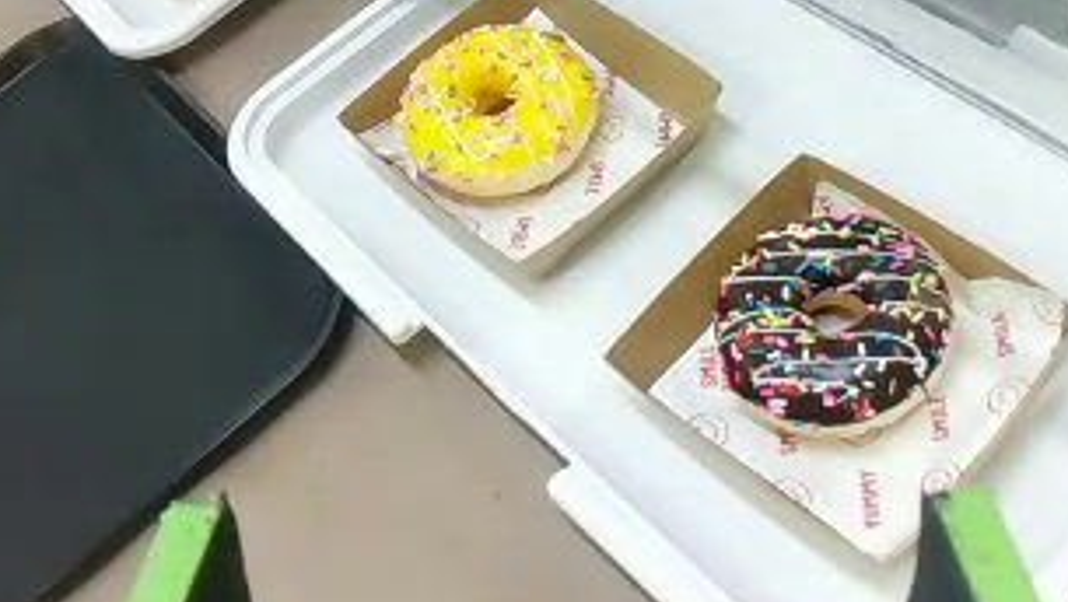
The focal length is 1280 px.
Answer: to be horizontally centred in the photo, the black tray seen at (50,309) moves right.
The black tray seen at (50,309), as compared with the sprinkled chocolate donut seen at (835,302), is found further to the left in the image.
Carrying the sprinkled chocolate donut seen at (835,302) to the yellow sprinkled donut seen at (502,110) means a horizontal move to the left in the frame.
